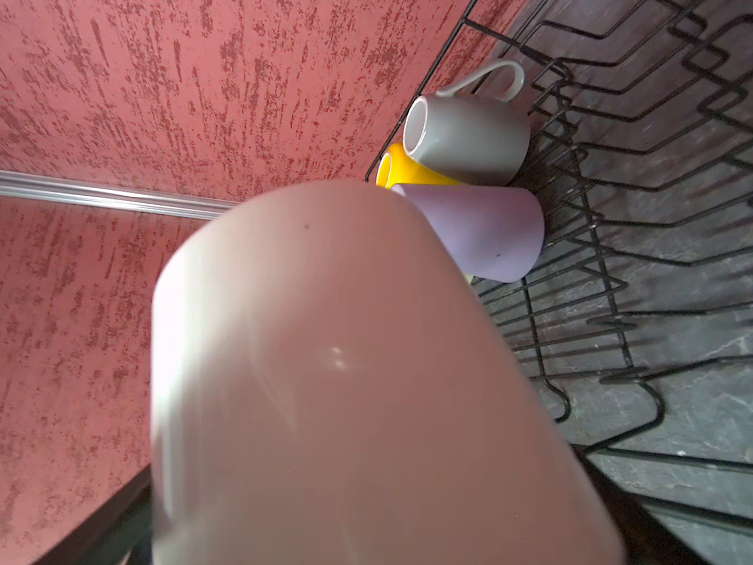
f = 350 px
In the camera image, which side of the white mug at (467, 135), right or left, is the one nearer the gripper? Answer in JSON.
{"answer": "left"}
If this image were a map with north pointing up, which of the lilac tumbler at (488, 222) or the white mug at (467, 135) would lie further north? Answer in JSON.
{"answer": "the white mug"}
